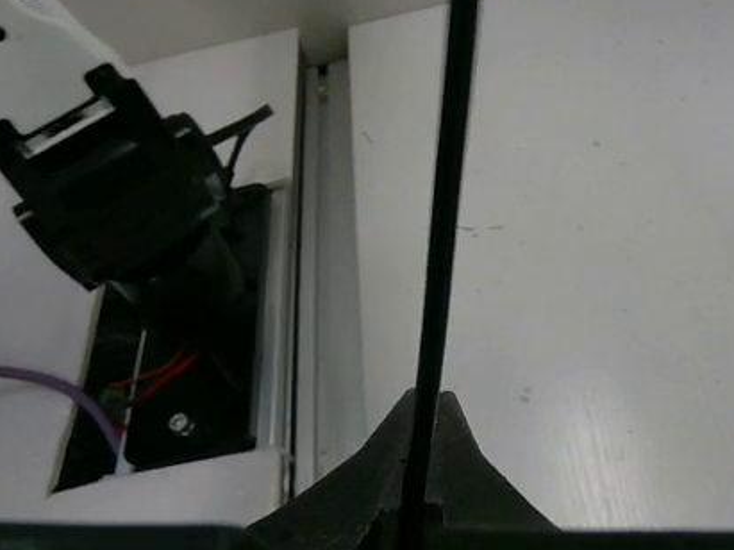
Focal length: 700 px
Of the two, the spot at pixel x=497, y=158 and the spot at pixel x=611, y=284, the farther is the spot at pixel x=497, y=158.
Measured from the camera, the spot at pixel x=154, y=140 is 32.2 cm away.
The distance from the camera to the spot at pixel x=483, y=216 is 42.8 cm.
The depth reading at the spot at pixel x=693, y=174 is 40.4 cm.
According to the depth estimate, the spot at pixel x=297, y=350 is 41.0 cm from the camera.
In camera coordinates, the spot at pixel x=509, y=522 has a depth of 7.6 cm.
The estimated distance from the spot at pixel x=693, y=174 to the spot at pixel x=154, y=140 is 29.8 cm.
